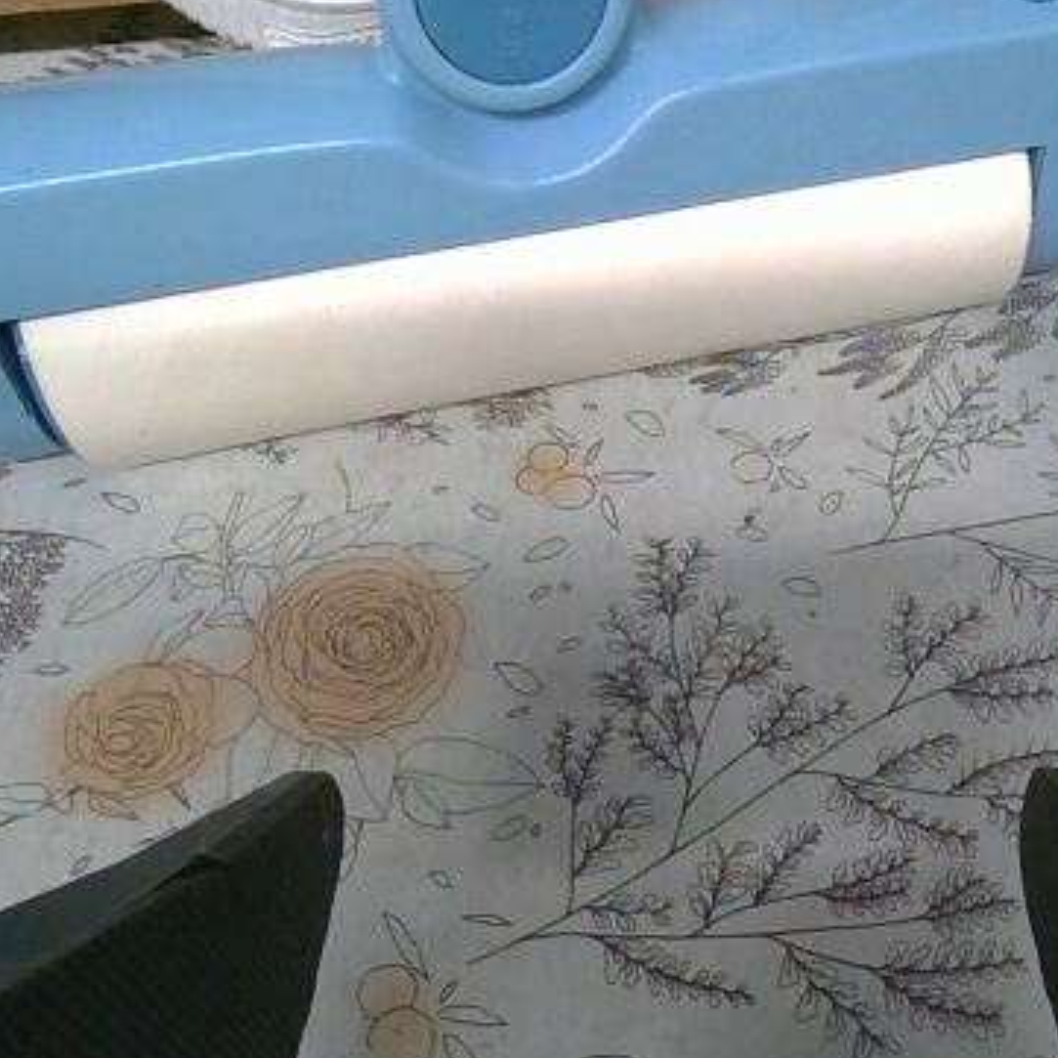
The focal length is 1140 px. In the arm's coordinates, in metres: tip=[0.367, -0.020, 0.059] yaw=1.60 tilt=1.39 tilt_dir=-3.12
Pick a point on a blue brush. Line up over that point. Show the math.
Blue brush: at (572, 180)
Spot straight below the gripper: (673, 894)
Error right in the picture ~ -0.017 m
Error up in the picture ~ 0.107 m
Picture right, in the arm's axes = (cos(yaw), sin(yaw)) = (cos(1.60), sin(1.60)) = (-0.029, 1.000)
Picture up, in the arm's axes = (-sin(yaw), cos(yaw)) = (-1.000, -0.029)
Move = error right * picture right + error up * picture up = -0.017 * (-0.029, 1.000) + 0.107 * (-1.000, -0.029) = (-0.107, -0.020) m
Goal = tip + move = (0.367, -0.020) + (-0.107, -0.020) = (0.260, -0.040) m
Distance to move = sqrt((-0.107)**2 + (-0.020)**2) = 0.109 m
Lined up already (within 0.02 m)? 0.109 >= 0.02, so no
